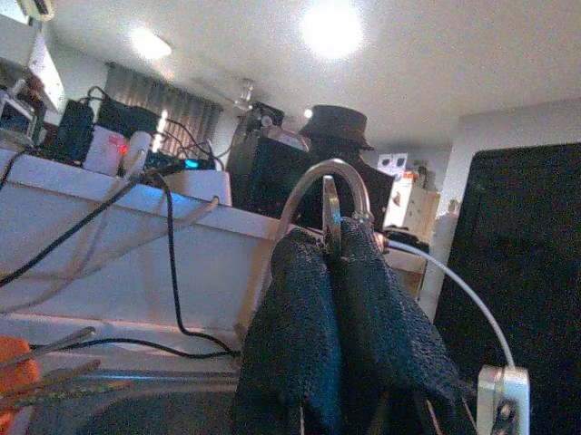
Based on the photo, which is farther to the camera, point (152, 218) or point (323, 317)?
point (152, 218)

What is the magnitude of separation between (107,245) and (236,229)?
17.4 centimetres

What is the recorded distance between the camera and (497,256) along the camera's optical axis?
0.562 meters

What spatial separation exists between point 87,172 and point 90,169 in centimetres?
5.9

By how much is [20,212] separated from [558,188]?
68.5 centimetres

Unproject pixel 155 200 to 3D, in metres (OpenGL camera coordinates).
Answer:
(-0.181, 0.026, -0.479)

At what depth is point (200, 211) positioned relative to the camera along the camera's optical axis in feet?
1.606

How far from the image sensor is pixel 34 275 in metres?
0.429

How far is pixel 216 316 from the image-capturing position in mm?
557

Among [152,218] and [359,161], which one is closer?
[152,218]

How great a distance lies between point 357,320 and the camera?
0.212 ft

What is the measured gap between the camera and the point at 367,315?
2.53 inches

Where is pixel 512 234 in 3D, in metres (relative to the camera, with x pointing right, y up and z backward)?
(0.331, -0.020, -0.547)

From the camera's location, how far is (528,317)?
0.506 metres

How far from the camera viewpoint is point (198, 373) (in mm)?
487

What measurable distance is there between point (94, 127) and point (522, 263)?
631 mm

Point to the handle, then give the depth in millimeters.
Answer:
(331, 210), 95 millimeters

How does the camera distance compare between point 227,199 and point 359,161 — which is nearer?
point 227,199
